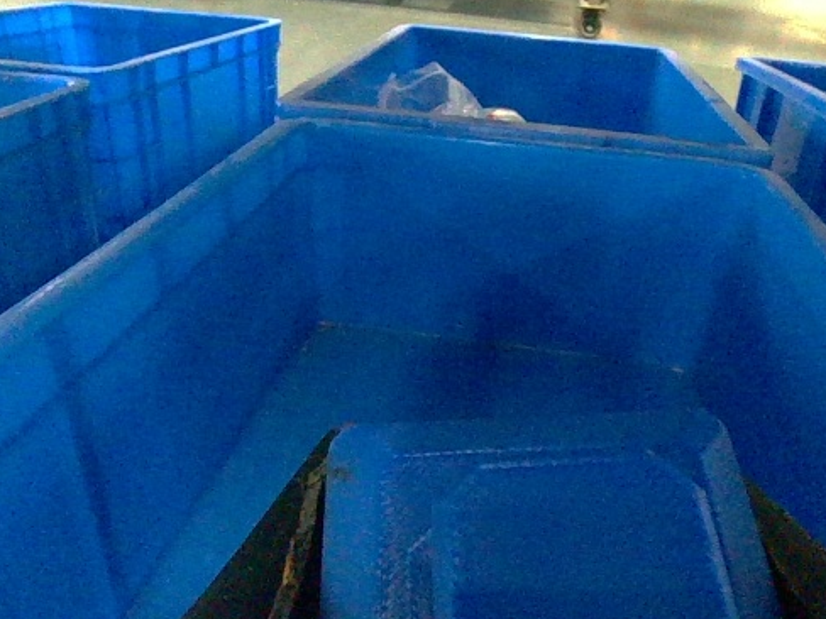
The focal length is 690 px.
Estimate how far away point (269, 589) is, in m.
0.07
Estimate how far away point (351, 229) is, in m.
0.49
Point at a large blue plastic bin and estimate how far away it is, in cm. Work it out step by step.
Position in the image: (500, 552)
Endpoints: (324, 553), (762, 553)
Apparent size = 762 - 324 = 438 px
True size ~ 4.5 cm
Depth = focal length * true size / apparent size = 690 * 4.5 / 438 = 7.1 cm
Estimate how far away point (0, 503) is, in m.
0.21
